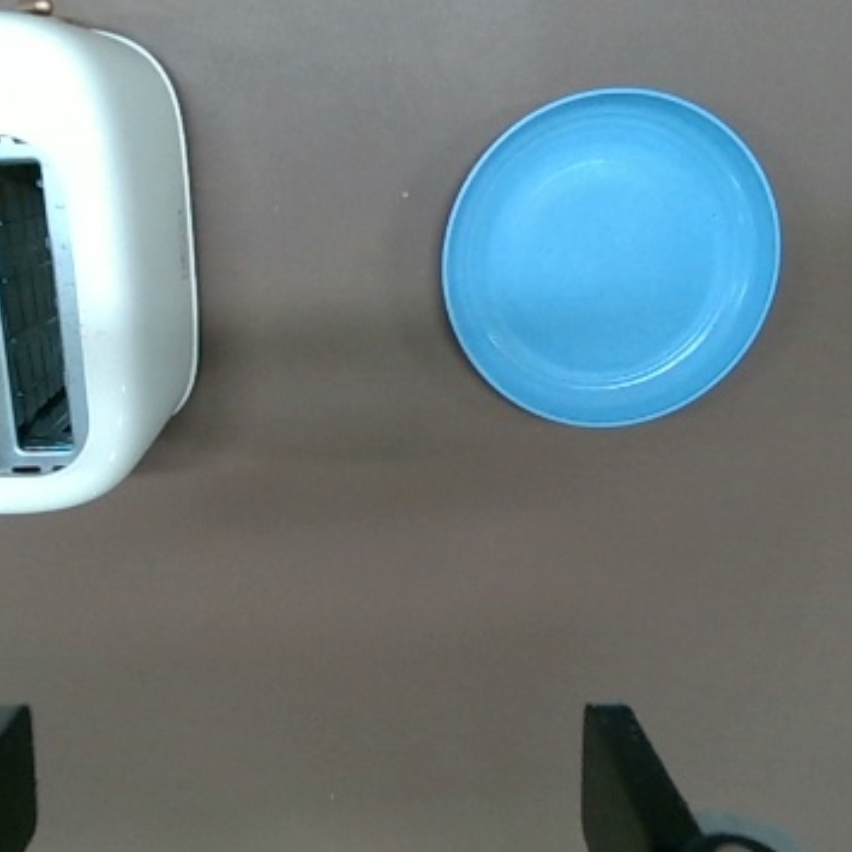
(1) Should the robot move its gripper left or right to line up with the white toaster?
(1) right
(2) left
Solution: (2) left
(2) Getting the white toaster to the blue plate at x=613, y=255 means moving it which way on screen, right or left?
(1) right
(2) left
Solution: (1) right
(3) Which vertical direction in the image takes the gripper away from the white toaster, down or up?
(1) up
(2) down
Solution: (2) down
